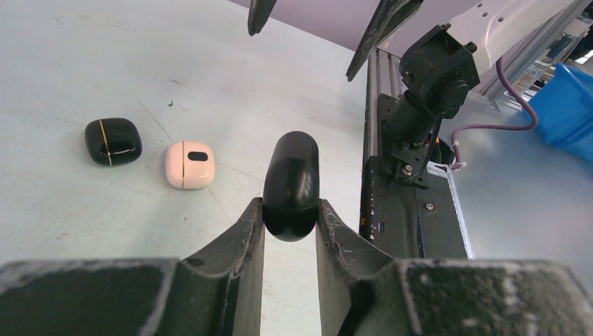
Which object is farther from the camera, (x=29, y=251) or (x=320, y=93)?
(x=320, y=93)

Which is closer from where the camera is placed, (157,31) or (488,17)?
(488,17)

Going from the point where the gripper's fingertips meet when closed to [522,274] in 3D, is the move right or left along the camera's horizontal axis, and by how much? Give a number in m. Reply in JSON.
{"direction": "right", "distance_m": 0.028}

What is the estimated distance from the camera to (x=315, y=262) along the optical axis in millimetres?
280

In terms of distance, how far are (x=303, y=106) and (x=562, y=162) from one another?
1.768ft

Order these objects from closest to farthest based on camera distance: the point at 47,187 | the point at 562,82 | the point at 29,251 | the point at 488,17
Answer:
1. the point at 29,251
2. the point at 47,187
3. the point at 488,17
4. the point at 562,82

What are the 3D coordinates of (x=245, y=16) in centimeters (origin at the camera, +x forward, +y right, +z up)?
(59.0, -10.6, 30.0)

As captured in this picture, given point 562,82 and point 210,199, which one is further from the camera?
point 562,82

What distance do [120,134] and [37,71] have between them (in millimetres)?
153

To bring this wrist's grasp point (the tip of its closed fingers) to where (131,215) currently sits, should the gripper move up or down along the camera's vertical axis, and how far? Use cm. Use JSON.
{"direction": "down", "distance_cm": 2.3}

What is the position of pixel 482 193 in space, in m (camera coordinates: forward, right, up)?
(0.432, 0.267, -0.036)

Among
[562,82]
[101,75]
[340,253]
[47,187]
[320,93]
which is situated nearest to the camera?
[340,253]

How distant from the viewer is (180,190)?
0.943 ft

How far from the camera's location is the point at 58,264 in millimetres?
34

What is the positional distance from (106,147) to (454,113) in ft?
1.27

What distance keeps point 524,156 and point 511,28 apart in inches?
12.64

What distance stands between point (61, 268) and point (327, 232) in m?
0.08

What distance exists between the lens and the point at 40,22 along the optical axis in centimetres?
38.8

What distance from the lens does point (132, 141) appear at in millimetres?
283

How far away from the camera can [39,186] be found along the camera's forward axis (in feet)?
0.81

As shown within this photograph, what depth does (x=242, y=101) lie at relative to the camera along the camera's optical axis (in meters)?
0.41

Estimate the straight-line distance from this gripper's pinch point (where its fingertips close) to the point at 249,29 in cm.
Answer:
10.6

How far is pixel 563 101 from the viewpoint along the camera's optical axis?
1.956 ft

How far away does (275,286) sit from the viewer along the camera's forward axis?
0.25 m

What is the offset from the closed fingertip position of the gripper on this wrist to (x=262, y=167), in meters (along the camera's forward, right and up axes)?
(0.190, -0.038, 0.019)

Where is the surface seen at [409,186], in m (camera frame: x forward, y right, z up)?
(0.388, 0.143, -0.023)

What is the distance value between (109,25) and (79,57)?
0.311 ft
